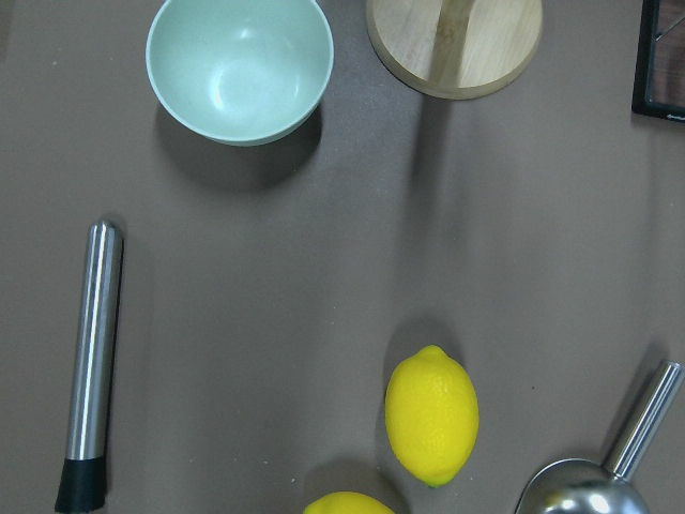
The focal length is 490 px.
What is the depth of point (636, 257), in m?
0.399
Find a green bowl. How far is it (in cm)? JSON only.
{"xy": [239, 69], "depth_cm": 40.5}
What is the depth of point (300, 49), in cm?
39.2
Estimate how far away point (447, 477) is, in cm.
32.3
